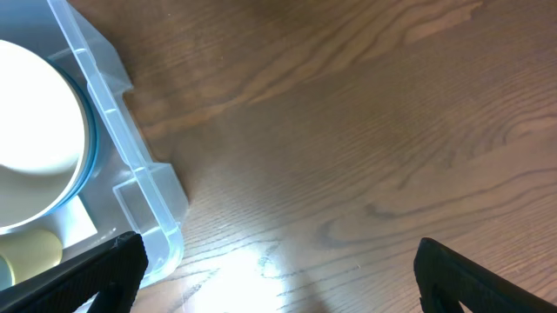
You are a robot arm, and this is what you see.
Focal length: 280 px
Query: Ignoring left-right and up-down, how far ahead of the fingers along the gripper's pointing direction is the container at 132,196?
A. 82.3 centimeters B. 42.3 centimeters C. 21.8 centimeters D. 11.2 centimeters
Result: C
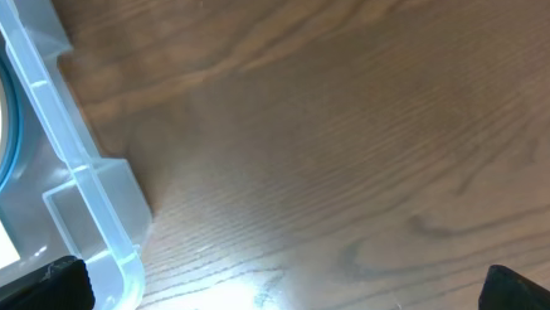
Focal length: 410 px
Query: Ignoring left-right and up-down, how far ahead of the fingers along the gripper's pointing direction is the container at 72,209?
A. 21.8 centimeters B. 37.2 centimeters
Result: A
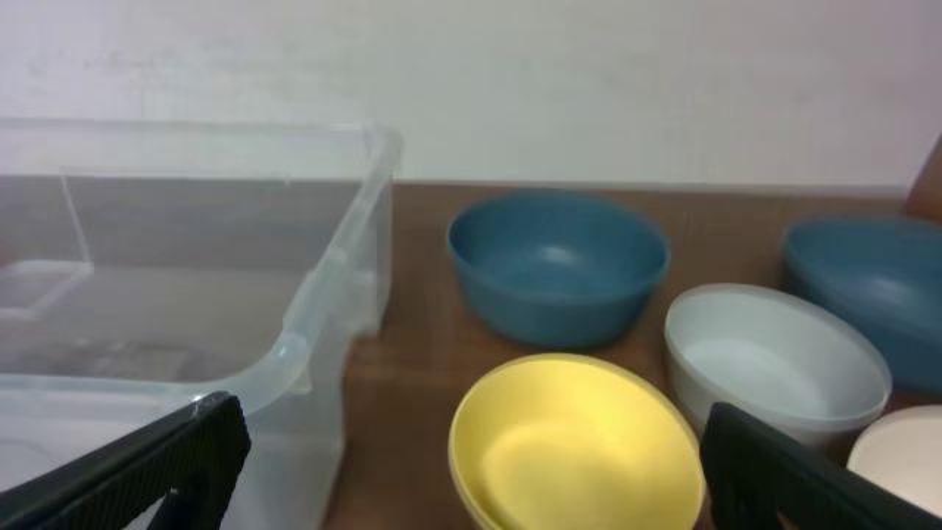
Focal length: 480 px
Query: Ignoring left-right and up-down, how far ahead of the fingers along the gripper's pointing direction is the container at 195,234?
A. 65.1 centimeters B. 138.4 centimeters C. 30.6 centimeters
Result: C
